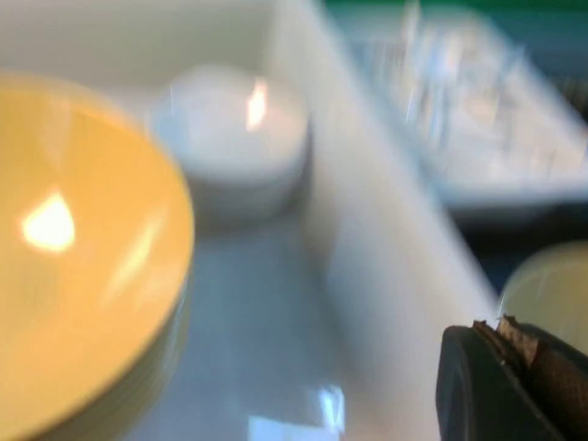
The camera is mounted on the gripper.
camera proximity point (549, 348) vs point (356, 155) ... Point (549, 348)
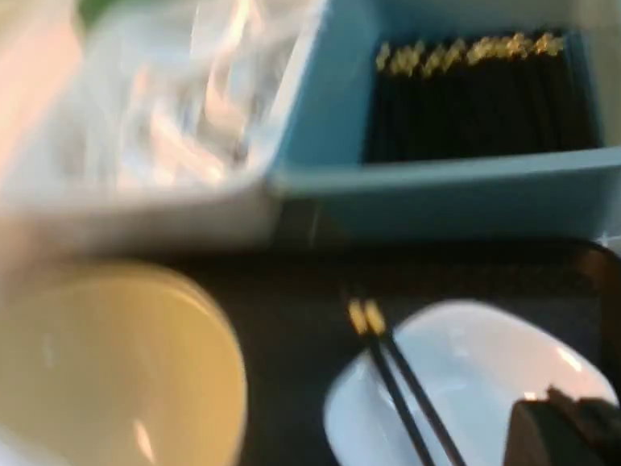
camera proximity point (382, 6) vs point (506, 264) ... Point (506, 264)
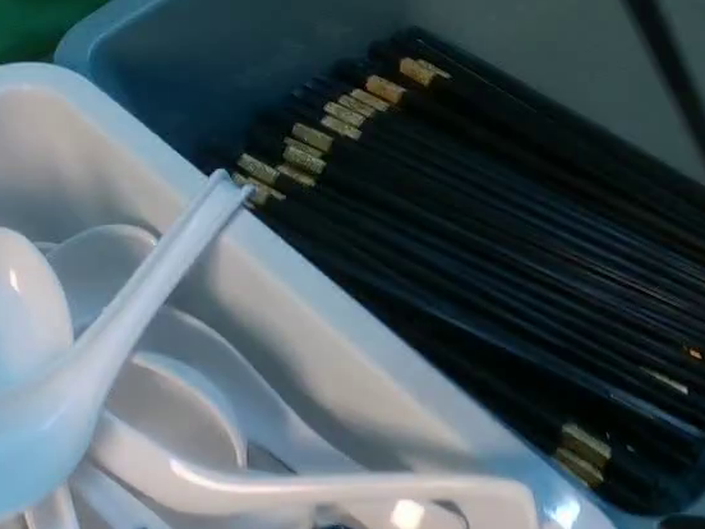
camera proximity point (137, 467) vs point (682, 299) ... Point (137, 467)
